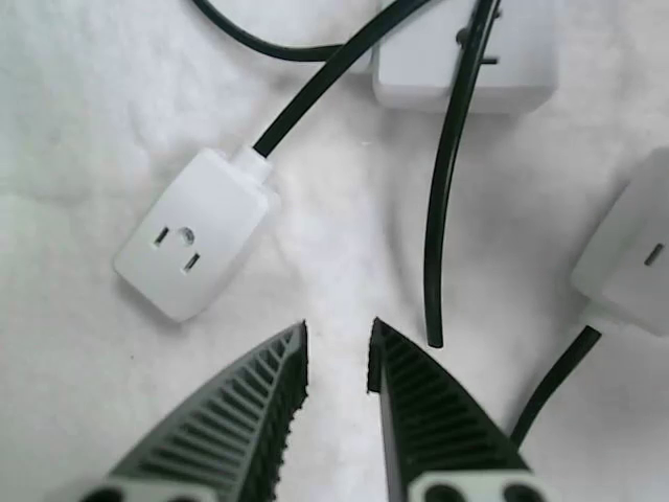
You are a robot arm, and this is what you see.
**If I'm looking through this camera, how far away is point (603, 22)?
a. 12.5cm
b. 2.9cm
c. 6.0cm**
a. 12.5cm

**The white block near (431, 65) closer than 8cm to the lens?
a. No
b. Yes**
a. No

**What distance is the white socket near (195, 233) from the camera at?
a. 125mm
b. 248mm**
a. 125mm

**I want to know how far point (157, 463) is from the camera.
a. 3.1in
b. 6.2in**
a. 3.1in

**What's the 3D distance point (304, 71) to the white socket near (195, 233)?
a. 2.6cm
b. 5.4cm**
b. 5.4cm

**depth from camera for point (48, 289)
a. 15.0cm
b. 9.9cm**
a. 15.0cm

